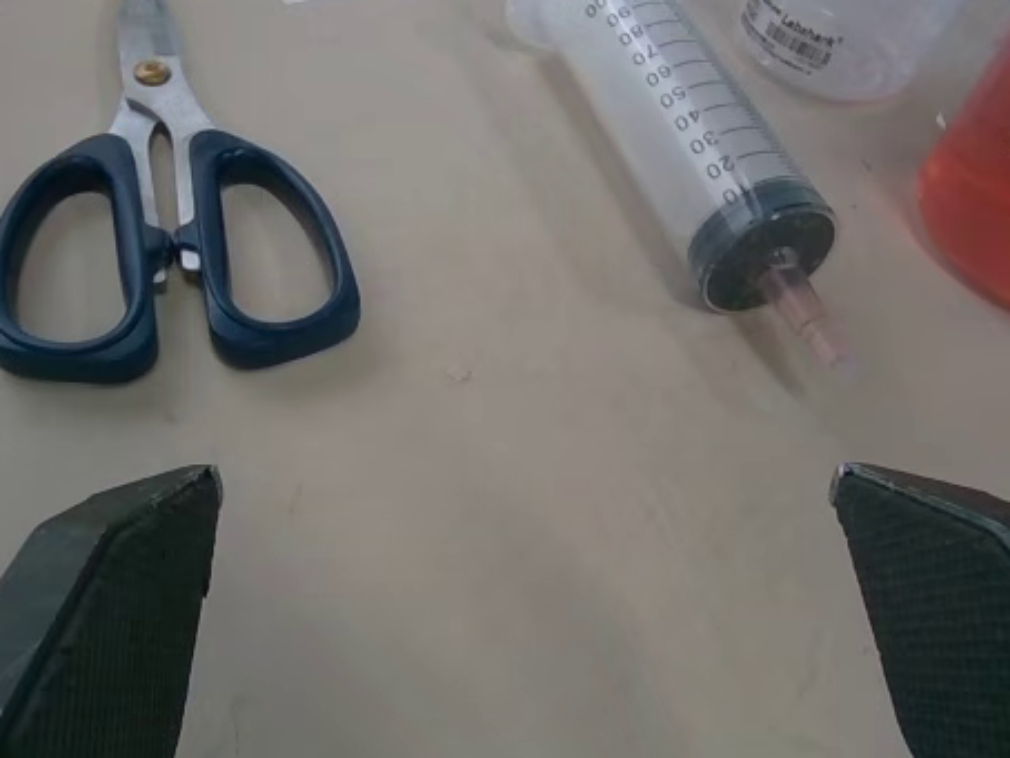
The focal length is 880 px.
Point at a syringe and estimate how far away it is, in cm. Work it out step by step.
Location: (750, 225)
Edges: (639, 186), (754, 105)
Apparent size = √((754 − 639)² + (186 − 105)²) = 141 px
Actual size ≈ 3.5 cm
Distance from the camera = focal length × actual size / apparent size = 880 × 3.5 / 141 = 21.8 cm
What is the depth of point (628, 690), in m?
0.166
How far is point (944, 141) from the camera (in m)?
0.248
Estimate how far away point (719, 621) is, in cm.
17.6
